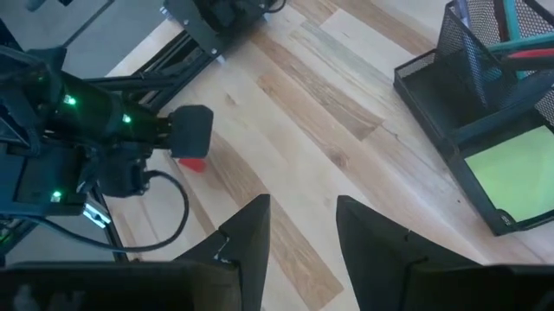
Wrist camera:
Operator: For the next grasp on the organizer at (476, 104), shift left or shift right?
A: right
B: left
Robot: A: right
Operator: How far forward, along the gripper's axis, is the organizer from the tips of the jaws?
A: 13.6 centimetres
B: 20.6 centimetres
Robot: B: 20.6 centimetres
